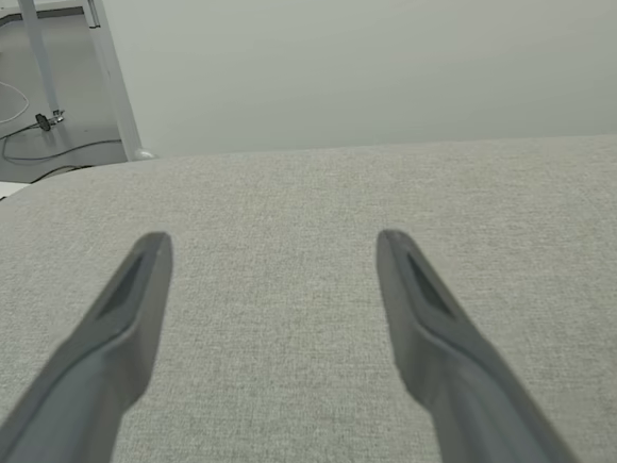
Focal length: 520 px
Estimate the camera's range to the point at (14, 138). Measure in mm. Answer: Close to 1463 millimeters.
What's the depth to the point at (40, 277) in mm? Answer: Its depth is about 324 millimeters.
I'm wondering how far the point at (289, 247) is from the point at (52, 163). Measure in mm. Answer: That's roughly 1210 millimeters.
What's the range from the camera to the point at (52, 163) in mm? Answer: The depth is 1311 millimeters.
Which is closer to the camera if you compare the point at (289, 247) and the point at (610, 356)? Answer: Looks like the point at (610, 356).
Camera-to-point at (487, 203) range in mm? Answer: I'd estimate 344 millimeters.
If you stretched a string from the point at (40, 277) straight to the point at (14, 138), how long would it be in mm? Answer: Approximately 1376 millimeters.
